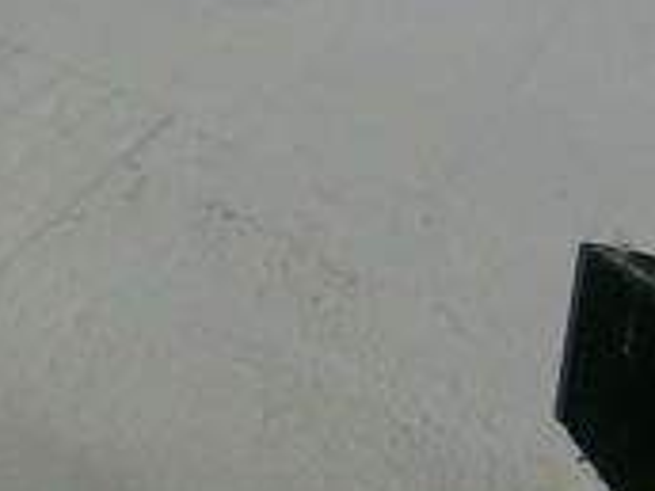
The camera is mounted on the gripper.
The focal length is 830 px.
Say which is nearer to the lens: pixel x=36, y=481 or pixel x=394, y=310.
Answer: pixel x=36, y=481
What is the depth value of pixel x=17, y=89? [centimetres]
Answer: 23.4
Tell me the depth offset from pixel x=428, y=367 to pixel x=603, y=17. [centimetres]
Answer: 11.0
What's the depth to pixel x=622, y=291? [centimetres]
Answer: 9.8
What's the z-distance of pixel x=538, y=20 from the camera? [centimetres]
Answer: 28.8
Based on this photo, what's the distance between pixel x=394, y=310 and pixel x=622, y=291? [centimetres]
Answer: 9.9
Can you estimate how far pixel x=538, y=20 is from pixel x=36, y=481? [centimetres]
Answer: 21.9
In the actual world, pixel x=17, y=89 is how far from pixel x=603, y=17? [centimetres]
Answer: 19.3
